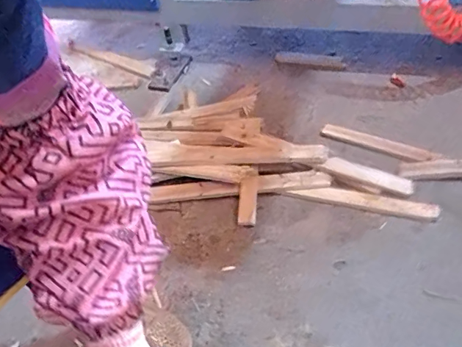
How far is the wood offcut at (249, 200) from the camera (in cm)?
105.8
